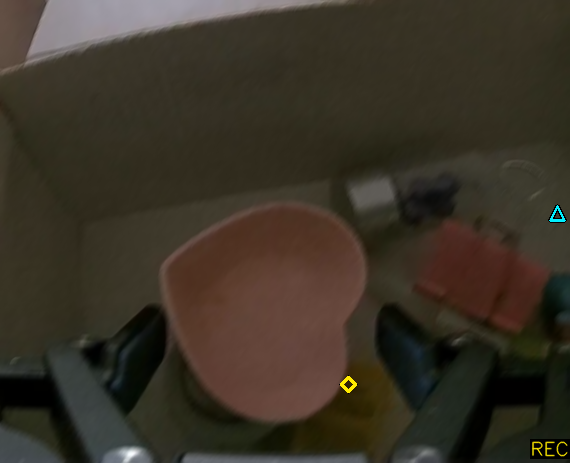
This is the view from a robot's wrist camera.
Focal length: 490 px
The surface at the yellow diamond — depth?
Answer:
6.9 inches
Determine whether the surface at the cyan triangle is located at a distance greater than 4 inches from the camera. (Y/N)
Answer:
Y
